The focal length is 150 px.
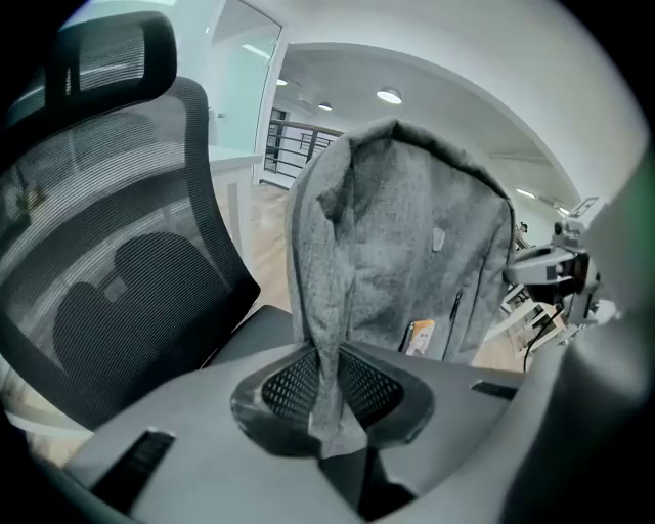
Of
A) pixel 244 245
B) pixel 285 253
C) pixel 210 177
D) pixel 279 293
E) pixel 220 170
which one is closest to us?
pixel 210 177

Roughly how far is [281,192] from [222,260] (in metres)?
2.148

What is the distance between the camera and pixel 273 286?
38.51 inches

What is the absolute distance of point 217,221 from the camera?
0.250m

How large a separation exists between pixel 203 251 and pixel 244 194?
259 millimetres

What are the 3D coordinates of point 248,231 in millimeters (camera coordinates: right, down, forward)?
(-287, -122, 515)

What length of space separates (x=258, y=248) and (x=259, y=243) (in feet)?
0.219

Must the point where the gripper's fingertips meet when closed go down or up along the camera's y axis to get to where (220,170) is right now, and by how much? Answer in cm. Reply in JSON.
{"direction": "up", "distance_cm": 27.9}

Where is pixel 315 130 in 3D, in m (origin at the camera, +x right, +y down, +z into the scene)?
(-0.158, -1.777, 1.645)

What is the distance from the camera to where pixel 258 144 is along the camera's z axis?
1734 mm

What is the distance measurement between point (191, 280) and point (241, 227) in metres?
0.307

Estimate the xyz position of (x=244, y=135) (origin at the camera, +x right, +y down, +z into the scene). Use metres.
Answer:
(-1.211, -1.888, 1.684)

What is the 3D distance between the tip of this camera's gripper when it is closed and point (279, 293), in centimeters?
90.7

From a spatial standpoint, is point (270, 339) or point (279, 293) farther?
point (279, 293)

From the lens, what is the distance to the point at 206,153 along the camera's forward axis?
19.7 centimetres

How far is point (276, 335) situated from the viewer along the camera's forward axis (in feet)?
0.929

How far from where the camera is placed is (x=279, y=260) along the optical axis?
1.154 meters

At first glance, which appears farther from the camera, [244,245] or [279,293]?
[279,293]

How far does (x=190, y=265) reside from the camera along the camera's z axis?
0.709 feet

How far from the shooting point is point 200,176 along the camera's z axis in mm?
202

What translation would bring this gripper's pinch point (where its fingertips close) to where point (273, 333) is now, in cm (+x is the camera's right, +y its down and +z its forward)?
(-11.5, 8.1, 17.5)

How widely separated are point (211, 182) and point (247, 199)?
0.716 feet

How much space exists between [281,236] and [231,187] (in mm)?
999

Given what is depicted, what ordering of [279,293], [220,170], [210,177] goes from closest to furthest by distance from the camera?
[210,177] → [220,170] → [279,293]

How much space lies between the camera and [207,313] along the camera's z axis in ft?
0.794
